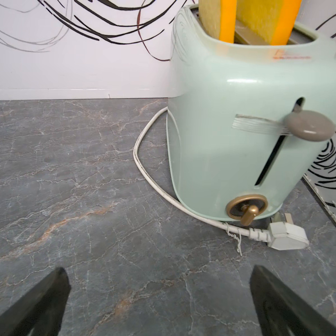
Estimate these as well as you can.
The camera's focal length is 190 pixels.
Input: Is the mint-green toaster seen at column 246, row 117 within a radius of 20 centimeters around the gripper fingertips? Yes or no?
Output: yes
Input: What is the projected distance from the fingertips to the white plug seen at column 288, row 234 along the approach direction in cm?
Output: 7.9 centimeters
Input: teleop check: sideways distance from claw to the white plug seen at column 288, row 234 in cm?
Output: right by 12.6 centimeters
